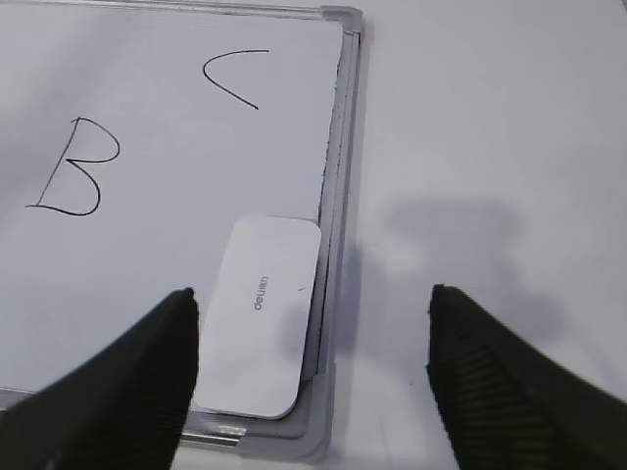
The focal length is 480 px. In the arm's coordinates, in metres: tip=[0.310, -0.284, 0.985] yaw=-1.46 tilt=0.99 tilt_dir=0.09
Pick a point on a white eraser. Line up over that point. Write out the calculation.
White eraser: pixel (253, 333)
Spot straight below the gripper: (297, 431)
Offset right in the picture ≈ -0.026 m
Offset up in the picture ≈ 0.049 m
Picture right, in the arm's axes = (cos(yaw), sin(yaw)) = (cos(-1.46), sin(-1.46)) = (0.111, -0.994)
Picture up, in the arm's axes = (-sin(yaw), cos(yaw)) = (0.994, 0.111)
Move = offset right · picture right + offset up · picture up = -0.026 · (0.111, -0.994) + 0.049 · (0.994, 0.111) = (0.046, 0.031) m
Target = tip + move = (0.310, -0.284) + (0.046, 0.031) = (0.356, -0.253) m
Length of the move = √(0.046² + 0.031²) = 0.055 m
Lined up before the move (within 0.02 m)? 0.055 ≥ 0.02, so no
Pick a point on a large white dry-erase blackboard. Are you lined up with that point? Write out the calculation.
Large white dry-erase blackboard: pixel (155, 126)
Spot straight below the gripper: (297, 431)
Offset right in the picture ≈ -0.128 m
Offset up in the picture ≈ 0.259 m
Picture right, in the arm's axes = (cos(yaw), sin(yaw)) = (cos(-1.46), sin(-1.46)) = (0.111, -0.994)
Picture up, in the arm's axes = (-sin(yaw), cos(yaw)) = (0.994, 0.111)
Move = offset right · picture right + offset up · picture up = -0.128 · (0.111, -0.994) + 0.259 · (0.994, 0.111) = (0.243, 0.156) m
Target = tip + move = (0.310, -0.284) + (0.243, 0.156) = (0.553, -0.128) m
Length of the move = √(0.243² + 0.156²) = 0.289 m
Lined up (within 0.02 m)? 0.289 ≥ 0.02, so no
